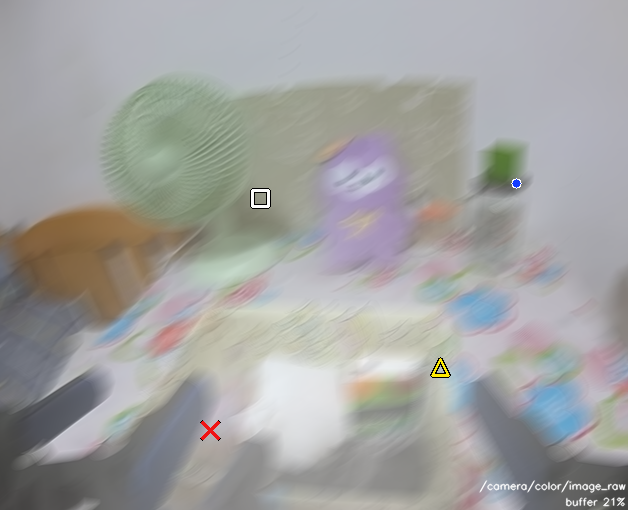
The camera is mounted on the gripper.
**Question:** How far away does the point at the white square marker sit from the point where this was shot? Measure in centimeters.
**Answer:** 62.9 cm.

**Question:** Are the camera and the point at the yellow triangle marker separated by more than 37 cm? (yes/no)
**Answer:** no

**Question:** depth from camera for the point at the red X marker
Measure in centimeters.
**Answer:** About 20.5 cm.

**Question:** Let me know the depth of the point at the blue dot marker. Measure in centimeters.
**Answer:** Its depth is about 38.1 cm.

